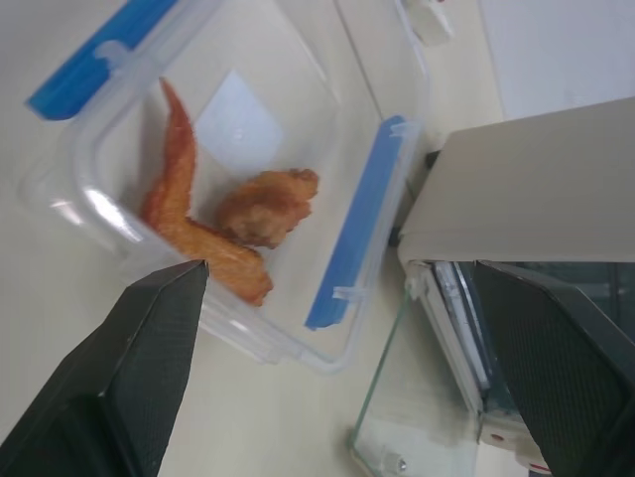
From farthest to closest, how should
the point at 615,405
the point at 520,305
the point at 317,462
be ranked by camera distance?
the point at 317,462 > the point at 520,305 > the point at 615,405

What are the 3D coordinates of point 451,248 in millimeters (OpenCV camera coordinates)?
(93, 6, 270)

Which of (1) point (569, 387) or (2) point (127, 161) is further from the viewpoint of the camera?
(2) point (127, 161)

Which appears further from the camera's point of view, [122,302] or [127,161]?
[127,161]

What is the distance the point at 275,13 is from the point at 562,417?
22.2 cm

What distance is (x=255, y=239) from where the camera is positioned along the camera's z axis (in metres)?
0.179

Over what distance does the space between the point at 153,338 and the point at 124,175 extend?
0.308 ft

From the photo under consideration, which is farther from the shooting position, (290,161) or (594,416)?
(290,161)

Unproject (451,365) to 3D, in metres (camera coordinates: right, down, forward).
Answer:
(0.113, 0.105, 0.327)

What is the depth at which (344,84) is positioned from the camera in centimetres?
25.9

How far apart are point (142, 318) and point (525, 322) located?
72 mm

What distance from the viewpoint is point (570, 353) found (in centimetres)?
6.5

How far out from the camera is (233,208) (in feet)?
0.571

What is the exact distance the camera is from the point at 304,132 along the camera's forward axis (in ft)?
0.751

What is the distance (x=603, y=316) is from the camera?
0.066 metres

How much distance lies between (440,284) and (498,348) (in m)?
0.214

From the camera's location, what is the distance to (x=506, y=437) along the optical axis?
377mm

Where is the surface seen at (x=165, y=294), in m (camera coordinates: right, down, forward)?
(-0.029, 0.010, 0.074)

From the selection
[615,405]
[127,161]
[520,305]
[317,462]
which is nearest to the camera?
[615,405]

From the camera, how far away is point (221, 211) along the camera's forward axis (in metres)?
0.176

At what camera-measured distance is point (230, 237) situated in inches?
6.86

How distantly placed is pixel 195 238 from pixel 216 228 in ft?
0.088
